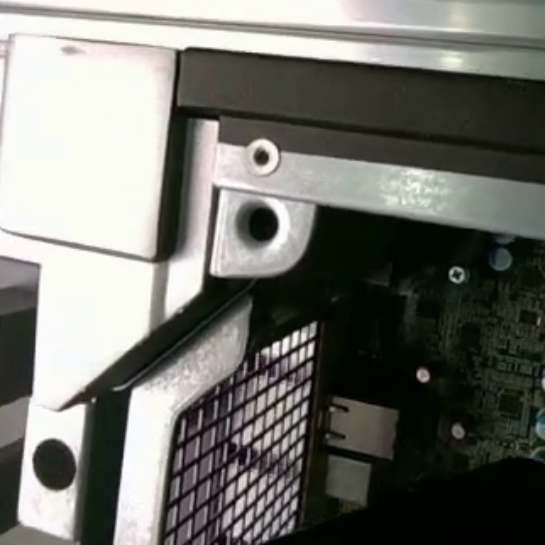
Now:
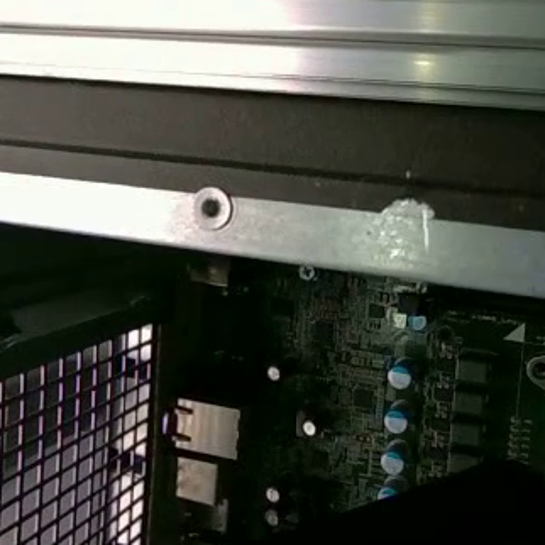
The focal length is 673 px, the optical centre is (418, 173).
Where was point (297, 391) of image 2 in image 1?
[439, 395]
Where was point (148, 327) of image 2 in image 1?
[314, 324]
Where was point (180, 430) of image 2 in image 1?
[334, 428]
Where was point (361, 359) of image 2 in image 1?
[508, 365]
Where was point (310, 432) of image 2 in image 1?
[458, 435]
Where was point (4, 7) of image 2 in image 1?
out of view
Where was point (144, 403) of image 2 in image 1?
[306, 400]
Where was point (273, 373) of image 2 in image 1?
[422, 374]
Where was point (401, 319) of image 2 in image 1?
out of view
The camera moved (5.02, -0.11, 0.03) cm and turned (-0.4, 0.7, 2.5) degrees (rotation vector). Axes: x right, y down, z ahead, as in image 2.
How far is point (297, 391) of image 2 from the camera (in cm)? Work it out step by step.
Same point in image 1: (439, 395)
Lens distortion: small
Corrected for the turn = (439, 395) rotated by (0.4, -0.7, -2.5) degrees = (440, 389)
Disparity in x = 440 - 297 = 143 px
Pixels from centre = 440 - 418 = 22 px
Depth = (focal length * move right - pixels from centre * move ahead) / disparity = (673 * 5.02 - 22 * 0.03) / 143 = (3378.46 - 0.66) / 143 = 3377.8 / 143 = 23.6 cm
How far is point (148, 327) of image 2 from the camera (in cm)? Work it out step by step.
Same point in image 1: (314, 324)
Lens distortion: small
Corrected for the turn = (314, 324) rotated by (0.4, -0.7, -2.5) degrees = (312, 324)
Disparity in x = 312 - 148 = 164 px
Pixels from centre = 312 - 418 = -106 px
Depth = (focal length * move right - pixels from centre * move ahead) / disparity = (673 * 5.02 - (-106) * 0.03) / 164 = (3378.46 - (-3.18)) / 164 = 3381.64 / 164 = 20.6 cm
